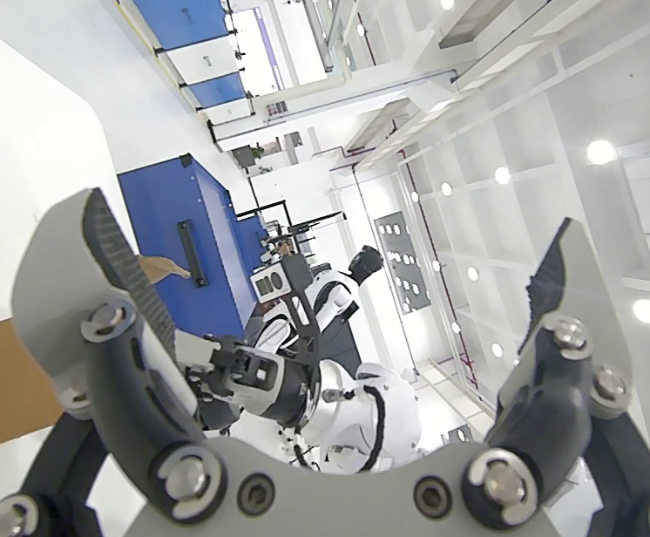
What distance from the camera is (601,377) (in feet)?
0.264

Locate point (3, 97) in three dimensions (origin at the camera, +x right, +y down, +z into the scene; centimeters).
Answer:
(-37.6, -19.7, 46.1)

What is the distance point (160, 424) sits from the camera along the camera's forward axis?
74mm

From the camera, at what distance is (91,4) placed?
9.735ft

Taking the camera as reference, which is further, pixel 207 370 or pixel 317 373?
pixel 317 373

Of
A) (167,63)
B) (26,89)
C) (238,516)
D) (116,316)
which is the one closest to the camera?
(238,516)

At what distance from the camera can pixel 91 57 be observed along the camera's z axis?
269.6 centimetres

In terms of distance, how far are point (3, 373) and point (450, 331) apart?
7532mm

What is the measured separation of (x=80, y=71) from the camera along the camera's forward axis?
97.17 inches

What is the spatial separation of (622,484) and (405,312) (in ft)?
23.927

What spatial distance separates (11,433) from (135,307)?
295 mm

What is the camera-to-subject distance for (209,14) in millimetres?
4297

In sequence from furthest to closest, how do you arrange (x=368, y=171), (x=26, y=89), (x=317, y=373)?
1. (x=368, y=171)
2. (x=26, y=89)
3. (x=317, y=373)

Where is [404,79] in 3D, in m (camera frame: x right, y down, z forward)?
(1.076, -2.527, 5.290)

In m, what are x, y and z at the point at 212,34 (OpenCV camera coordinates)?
(-1.364, -2.779, 4.658)

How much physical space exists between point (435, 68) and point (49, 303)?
5.984 meters

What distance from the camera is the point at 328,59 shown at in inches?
241.57

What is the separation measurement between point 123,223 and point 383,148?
6556 millimetres

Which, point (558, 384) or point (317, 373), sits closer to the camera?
point (558, 384)

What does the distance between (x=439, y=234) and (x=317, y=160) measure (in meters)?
2.474

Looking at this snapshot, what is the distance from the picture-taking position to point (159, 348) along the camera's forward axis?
0.086 meters

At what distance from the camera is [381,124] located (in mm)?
6919

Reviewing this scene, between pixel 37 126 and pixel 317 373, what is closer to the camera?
pixel 317 373
